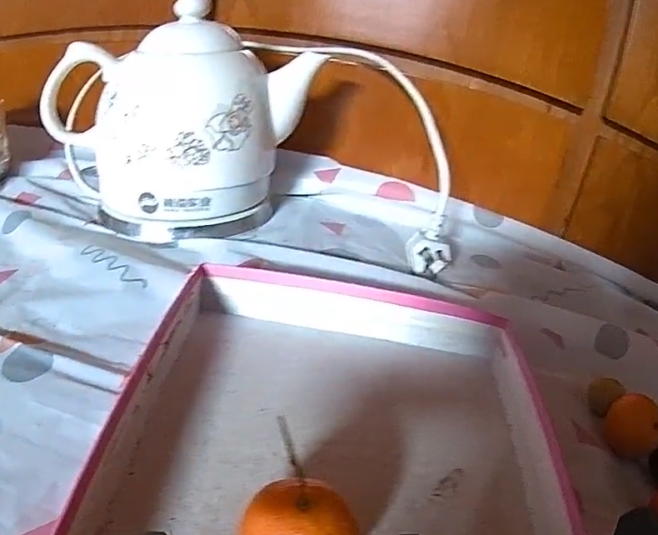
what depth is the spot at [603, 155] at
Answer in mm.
The depth is 465 millimeters.
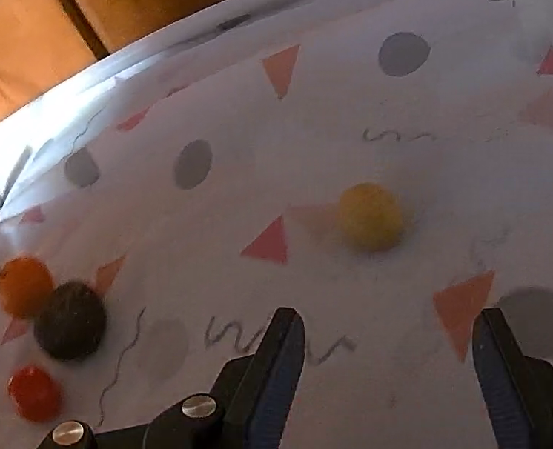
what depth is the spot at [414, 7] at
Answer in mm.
The depth is 242 millimeters.
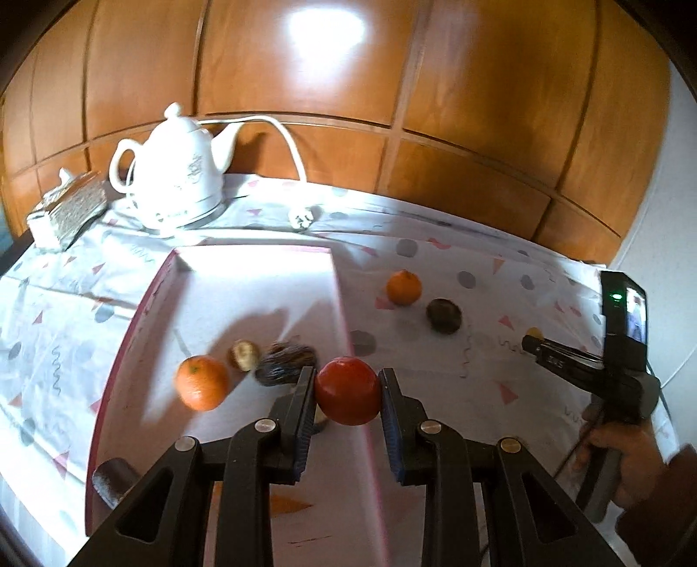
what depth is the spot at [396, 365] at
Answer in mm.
The depth is 236 millimeters.
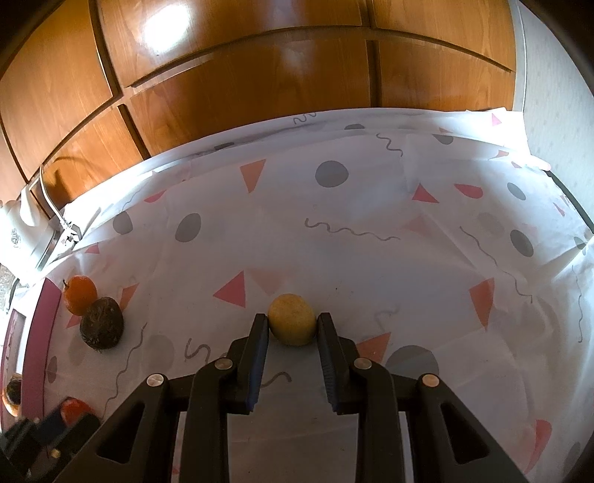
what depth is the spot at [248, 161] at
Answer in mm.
The depth is 205 millimeters.
